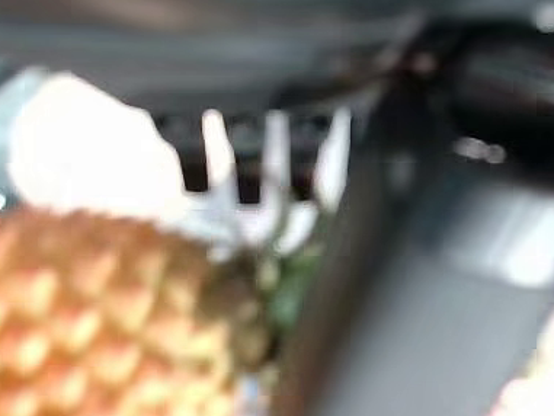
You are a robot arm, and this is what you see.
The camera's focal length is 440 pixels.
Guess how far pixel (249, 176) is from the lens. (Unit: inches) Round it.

approximately 6 in

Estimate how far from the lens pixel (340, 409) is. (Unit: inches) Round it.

approximately 3 in

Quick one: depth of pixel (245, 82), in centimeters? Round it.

approximately 7 cm

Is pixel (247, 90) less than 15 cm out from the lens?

yes

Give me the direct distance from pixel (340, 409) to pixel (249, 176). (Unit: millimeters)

approximately 93 mm

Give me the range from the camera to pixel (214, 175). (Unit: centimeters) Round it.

approximately 17 cm

